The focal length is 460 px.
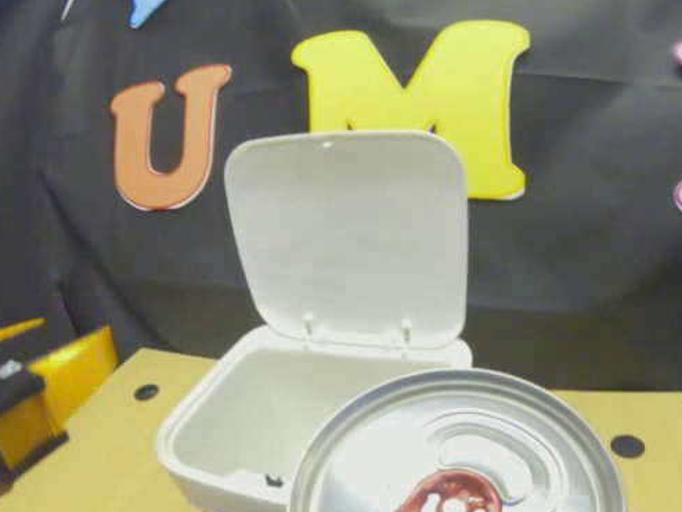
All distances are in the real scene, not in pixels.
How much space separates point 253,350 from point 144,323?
0.678 m

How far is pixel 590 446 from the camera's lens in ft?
0.253

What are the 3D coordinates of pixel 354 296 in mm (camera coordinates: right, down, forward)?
(11, 37, 359)

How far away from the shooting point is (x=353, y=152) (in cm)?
30.7

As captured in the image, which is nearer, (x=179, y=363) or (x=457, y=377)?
(x=457, y=377)

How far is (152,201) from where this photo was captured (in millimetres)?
827

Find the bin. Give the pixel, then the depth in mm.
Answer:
[246, 433], 354 mm

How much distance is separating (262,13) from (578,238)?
67.3cm

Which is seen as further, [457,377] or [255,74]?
[255,74]

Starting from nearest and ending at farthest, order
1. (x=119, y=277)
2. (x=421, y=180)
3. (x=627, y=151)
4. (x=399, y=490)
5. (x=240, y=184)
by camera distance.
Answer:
(x=399, y=490)
(x=421, y=180)
(x=240, y=184)
(x=627, y=151)
(x=119, y=277)

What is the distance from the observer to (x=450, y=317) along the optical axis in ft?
1.102

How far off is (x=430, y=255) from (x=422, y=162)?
0.256 ft

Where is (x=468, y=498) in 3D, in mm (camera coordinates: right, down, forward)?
(24, 58, 78)

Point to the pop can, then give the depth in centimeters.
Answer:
(458, 508), 7.7 centimeters

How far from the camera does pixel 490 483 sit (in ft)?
0.259

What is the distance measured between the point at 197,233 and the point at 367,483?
77.0 centimetres

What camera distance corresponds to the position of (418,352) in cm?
35.2

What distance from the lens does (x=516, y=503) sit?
74 millimetres

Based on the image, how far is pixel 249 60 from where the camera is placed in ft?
2.239
